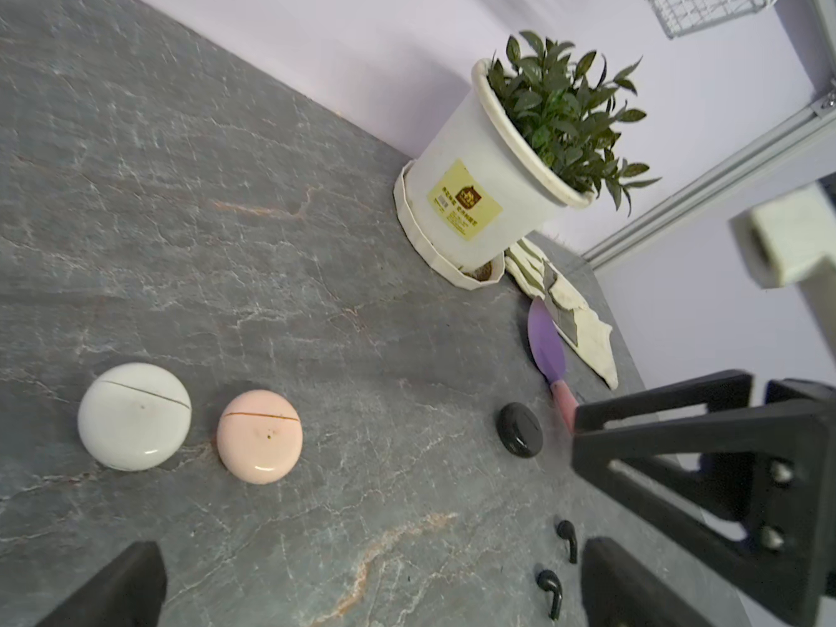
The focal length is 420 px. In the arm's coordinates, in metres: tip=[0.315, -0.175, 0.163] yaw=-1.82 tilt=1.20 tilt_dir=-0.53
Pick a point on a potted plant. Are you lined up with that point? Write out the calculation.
Potted plant: pixel (520, 152)
Spot straight below the gripper: (167, 621)
Offset right in the image ≈ 0.163 m
Offset up in the image ≈ 0.301 m
Image right, in the arm's axes = (cos(yaw), sin(yaw)) = (cos(-1.82), sin(-1.82)) = (-0.247, -0.969)
Image up, in the arm's axes = (-sin(yaw), cos(yaw)) = (0.969, -0.247)
Move = offset right · image right + offset up · image up = 0.163 · (-0.247, -0.969) + 0.301 · (0.969, -0.247) = (0.251, -0.232) m
Target = tip + move = (0.315, -0.175) + (0.251, -0.232) = (0.566, -0.407) m
Distance to move = √(0.251² + (-0.232)²) = 0.342 m
Lined up (within 0.02 m)? 0.342 ≥ 0.02, so no
